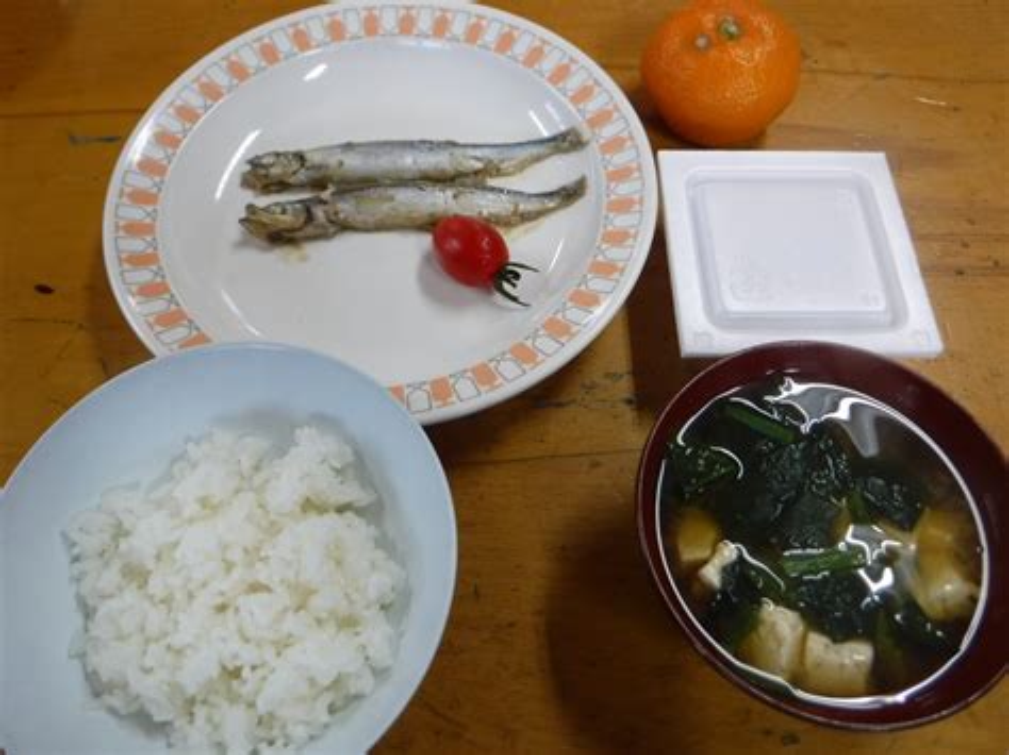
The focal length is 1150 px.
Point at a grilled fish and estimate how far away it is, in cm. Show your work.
Location: (401, 207)
Opposite edges: (239, 220), (584, 194)
Size in the image = sqrt((584 - 239)^2 + (220 - 194)^2) = 346 px
True size ≈ 13.8 cm
Distance = focal length * true size / size in the image = 1150 * 13.8 / 346 = 45.9 cm
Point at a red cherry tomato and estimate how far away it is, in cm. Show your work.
Location: (477, 254)
Opposite edges: (439, 224), (524, 303)
Size in the image = sqrt((524 - 439)^2 + (303 - 224)^2) = 116 px
True size ≈ 4.4 cm
Distance = focal length * true size / size in the image = 1150 * 4.4 / 116 = 43.6 cm
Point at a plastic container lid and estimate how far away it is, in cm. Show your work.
Location: (790, 252)
Opposite edges: (665, 213), (927, 294)
Size in the image = sqrt((927 - 665)^2 + (294 - 213)^2) = 274 px
True size ≈ 10.6 cm
Distance = focal length * true size / size in the image = 1150 * 10.6 / 274 = 44.5 cm
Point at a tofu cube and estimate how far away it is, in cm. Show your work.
Location: (775, 641)
Opposite edges: (769, 673), (782, 609)
Size in the image = sqrt((782 - 769)^2 + (673 - 609)^2) = 65 px
True size ≈ 1.9 cm
Distance = focal length * true size / size in the image = 1150 * 1.9 / 65 = 33.6 cm
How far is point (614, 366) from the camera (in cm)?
43.6
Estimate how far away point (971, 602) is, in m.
0.338
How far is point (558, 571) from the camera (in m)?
0.391
